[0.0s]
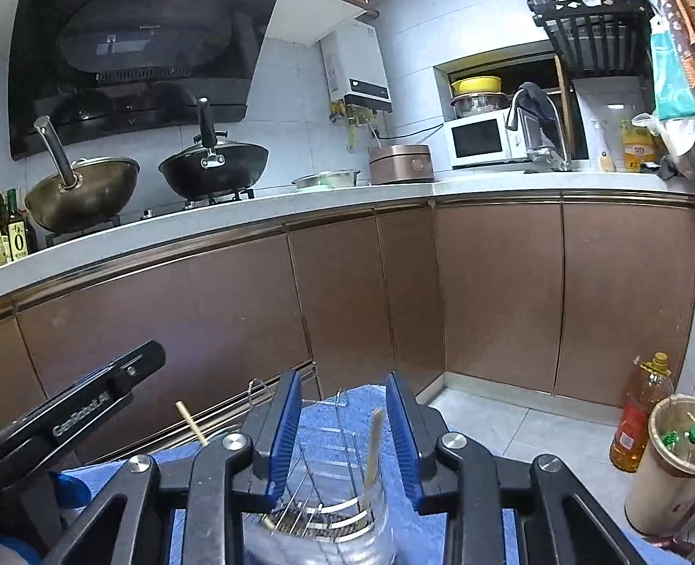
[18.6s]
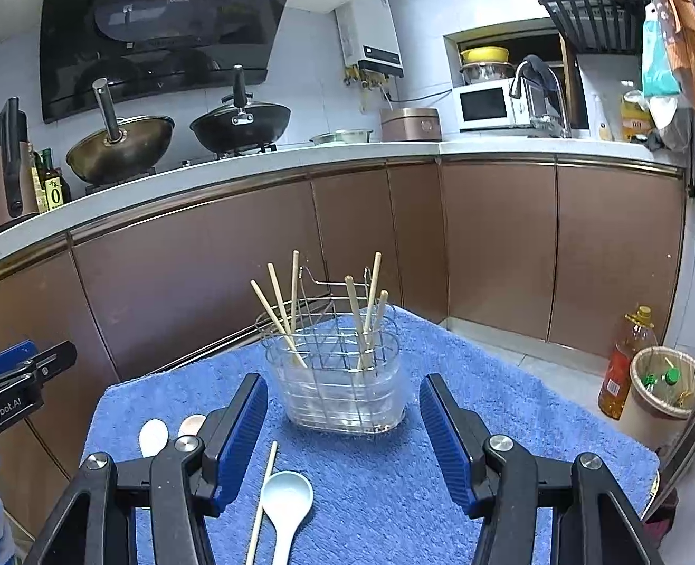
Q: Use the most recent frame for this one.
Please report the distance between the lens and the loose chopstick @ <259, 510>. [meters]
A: About 0.240m
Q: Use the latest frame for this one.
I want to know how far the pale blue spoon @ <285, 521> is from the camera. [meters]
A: About 0.225m
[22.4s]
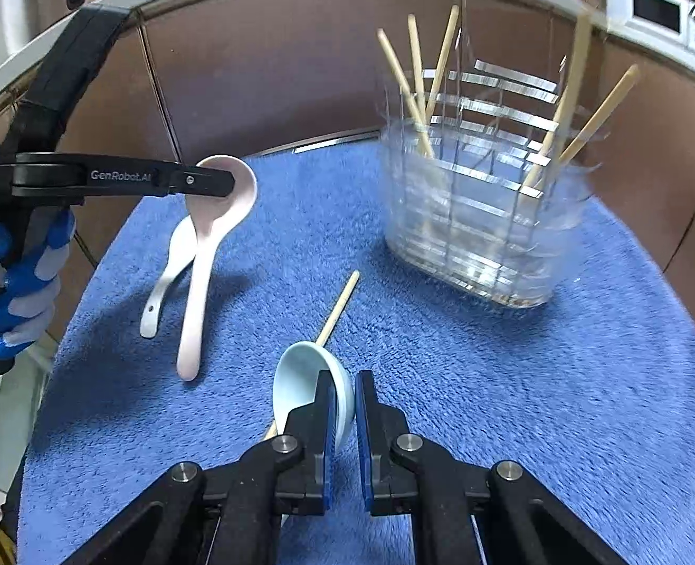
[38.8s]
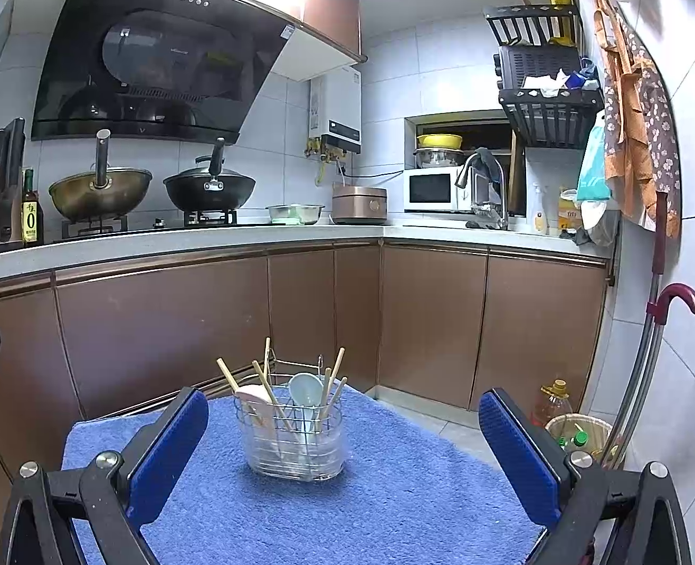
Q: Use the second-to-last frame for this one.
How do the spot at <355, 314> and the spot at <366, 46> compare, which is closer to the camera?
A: The spot at <355, 314>
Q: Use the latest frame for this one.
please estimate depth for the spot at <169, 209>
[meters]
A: About 1.145m
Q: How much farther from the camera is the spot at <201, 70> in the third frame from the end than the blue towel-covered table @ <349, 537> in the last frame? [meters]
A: 0.640m
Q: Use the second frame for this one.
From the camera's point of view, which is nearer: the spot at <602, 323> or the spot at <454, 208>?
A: The spot at <602, 323>
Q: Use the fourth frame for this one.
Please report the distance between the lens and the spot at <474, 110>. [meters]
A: About 1.522m
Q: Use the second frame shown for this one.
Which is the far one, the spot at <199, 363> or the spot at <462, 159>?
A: The spot at <462, 159>
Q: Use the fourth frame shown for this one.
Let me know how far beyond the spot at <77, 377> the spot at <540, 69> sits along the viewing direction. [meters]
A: About 0.422m
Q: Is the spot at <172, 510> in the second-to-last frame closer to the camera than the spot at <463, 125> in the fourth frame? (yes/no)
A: Yes
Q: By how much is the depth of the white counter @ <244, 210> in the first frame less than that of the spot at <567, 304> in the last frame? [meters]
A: 0.326m
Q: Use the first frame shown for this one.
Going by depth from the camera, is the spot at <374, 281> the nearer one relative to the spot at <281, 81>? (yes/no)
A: Yes
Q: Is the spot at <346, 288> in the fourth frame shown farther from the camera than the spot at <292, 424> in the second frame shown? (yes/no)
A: Yes
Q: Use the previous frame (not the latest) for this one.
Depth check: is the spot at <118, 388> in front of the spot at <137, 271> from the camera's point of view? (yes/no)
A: Yes
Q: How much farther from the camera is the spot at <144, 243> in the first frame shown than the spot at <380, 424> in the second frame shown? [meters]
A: 0.151m
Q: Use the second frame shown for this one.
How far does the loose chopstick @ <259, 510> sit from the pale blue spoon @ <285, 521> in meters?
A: About 0.032m
